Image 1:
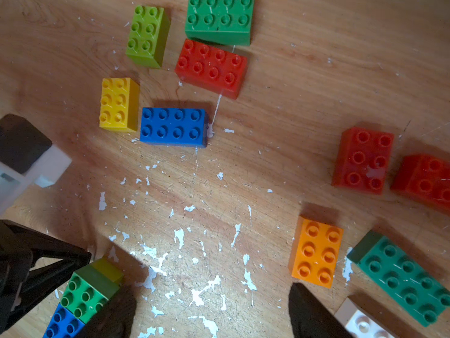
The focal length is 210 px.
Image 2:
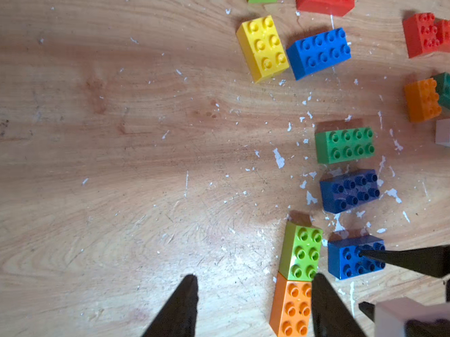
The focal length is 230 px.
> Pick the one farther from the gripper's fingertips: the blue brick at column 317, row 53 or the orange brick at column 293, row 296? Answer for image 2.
The blue brick.
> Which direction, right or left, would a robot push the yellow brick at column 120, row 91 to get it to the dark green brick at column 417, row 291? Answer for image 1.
Right.
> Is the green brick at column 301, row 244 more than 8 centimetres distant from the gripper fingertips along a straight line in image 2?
Yes.
